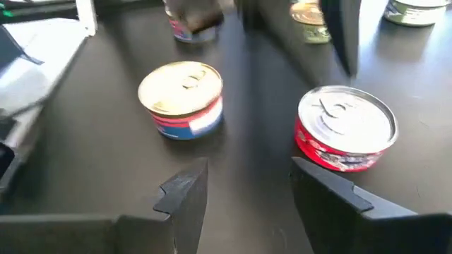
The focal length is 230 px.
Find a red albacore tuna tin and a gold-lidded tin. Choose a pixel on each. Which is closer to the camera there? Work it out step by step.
Red albacore tuna tin: pixel (346, 126), depth ≈ 19.1 cm
Gold-lidded tin: pixel (306, 14), depth ≈ 36.4 cm
Compare the depths: 19.1 < 36.4
Closer: red albacore tuna tin
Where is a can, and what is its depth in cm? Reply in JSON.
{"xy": [179, 90], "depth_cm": 24.0}
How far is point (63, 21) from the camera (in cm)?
50.2
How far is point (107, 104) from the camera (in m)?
0.299
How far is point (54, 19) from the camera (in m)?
0.515
